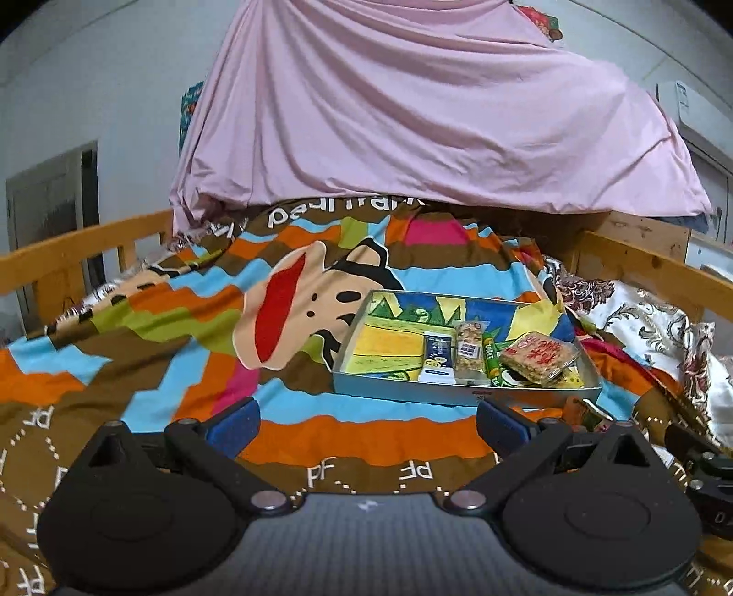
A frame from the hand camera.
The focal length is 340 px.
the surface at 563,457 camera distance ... 3.2 in
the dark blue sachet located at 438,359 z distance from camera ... 17.3 in
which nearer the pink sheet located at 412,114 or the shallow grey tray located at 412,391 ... The shallow grey tray
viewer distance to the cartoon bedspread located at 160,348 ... 14.2 in
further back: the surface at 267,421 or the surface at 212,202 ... The surface at 212,202
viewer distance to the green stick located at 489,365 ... 17.6 in
